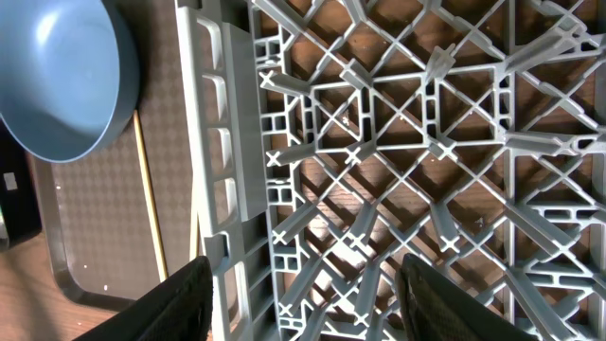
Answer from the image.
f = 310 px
[request] Would you say the rack at (398, 142) is left or right of the gripper?
[reply] Right
[request] How much approach distance remains between the fingertips and the rack at (398, 142)?
[reply] 16.9 centimeters
